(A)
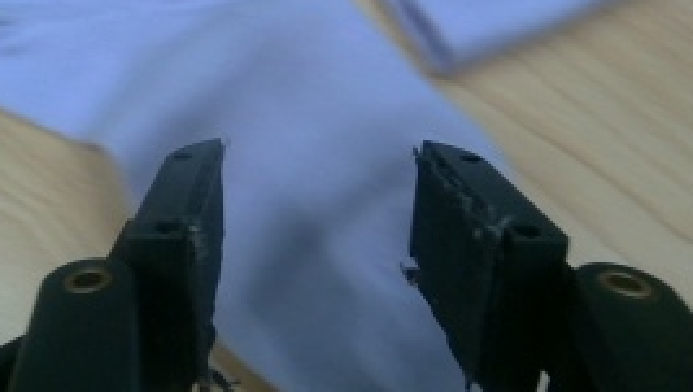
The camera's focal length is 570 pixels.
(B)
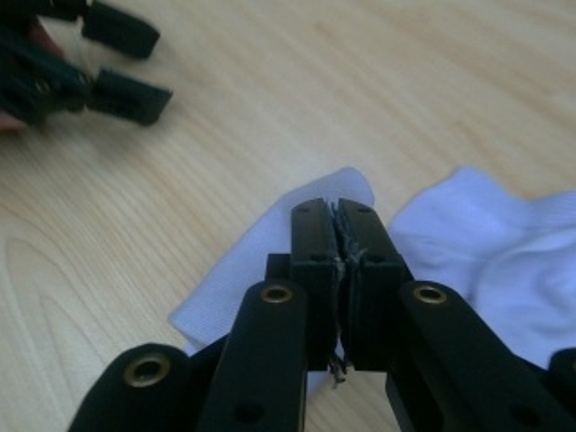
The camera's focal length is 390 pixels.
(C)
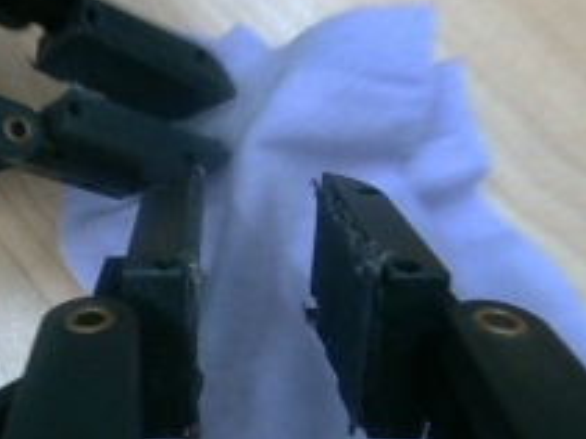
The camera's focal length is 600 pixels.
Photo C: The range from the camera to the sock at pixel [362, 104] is 106 mm.
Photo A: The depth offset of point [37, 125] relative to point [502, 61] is -30 mm.
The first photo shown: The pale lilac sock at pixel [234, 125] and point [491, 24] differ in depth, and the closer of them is the pale lilac sock at pixel [234, 125].
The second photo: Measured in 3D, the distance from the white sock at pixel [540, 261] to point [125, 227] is 200 mm.
